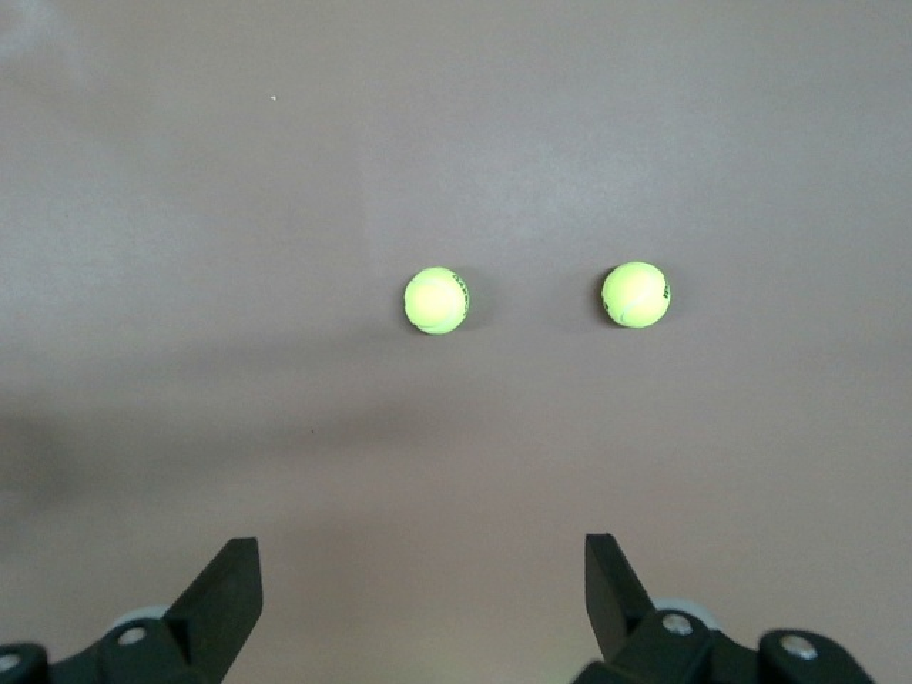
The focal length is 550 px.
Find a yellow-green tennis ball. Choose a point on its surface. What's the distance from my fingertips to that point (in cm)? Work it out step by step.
Where the fingertips would meet: at (423, 545), depth ≈ 16.4 cm
Yellow-green tennis ball: at (634, 291), depth ≈ 54.5 cm
Forward = object depth - fingertip depth = 54.5 - 16.4 = 38.1 cm
Right of the fingertips ≈ 18.4 cm
Down from the fingertips ≈ -11.2 cm
Straight-line distance = √(forward² + right² + down²) = √(38.1² + 18.4² + (-11.2)²) = 43.8 cm
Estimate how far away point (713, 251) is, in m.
0.590
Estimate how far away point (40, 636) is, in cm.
67.7
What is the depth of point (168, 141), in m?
0.577
